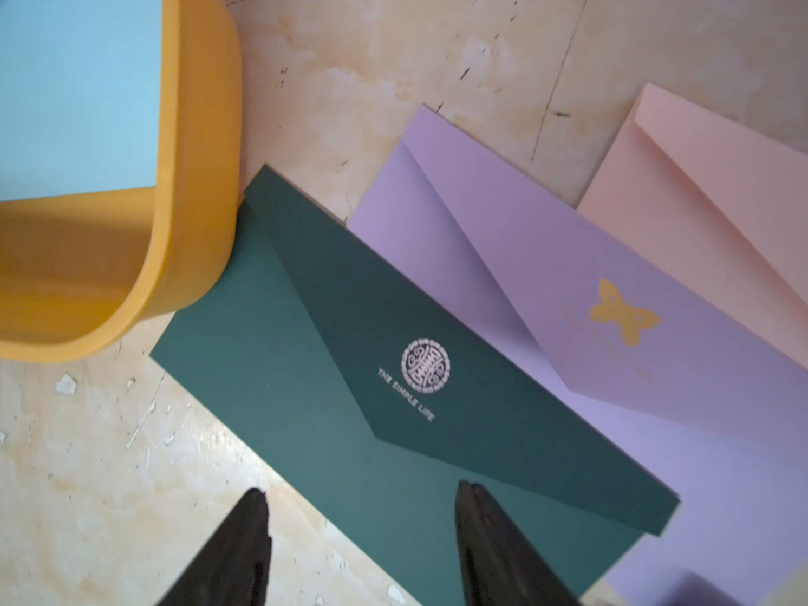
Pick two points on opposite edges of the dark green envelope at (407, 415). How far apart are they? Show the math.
True size ≈ 10.9 cm
Edges: (326, 516), (473, 335)
Size in the image = √((473 − 326)² + (516 − 335)²) = 233 px
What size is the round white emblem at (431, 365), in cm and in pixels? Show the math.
True size ≈ 2.1 cm
Edges: (401, 365), (449, 365)
Size in the image = 449 − 401 = 48 px
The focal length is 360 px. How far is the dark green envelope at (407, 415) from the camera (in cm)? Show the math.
Distance = focal length × true size ÷ size in the image = 360 × 10.9 ÷ 233 = 16.8 cm
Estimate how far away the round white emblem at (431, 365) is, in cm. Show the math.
Distance = focal length × true size ÷ size in the image = 360 × 2.1 ÷ 48 = 15.8 cm
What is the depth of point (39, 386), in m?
0.203
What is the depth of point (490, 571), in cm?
7.2
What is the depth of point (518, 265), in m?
0.151
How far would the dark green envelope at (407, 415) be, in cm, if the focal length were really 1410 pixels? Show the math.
Distance = focal length × true size ÷ size in the image = 1410 × 10.9 ÷ 233 = 66.0 cm
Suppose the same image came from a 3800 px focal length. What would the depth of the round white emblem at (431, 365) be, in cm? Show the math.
Distance = focal length × true size ÷ size in the image = 3800 × 2.1 ÷ 48 = 166.2 cm
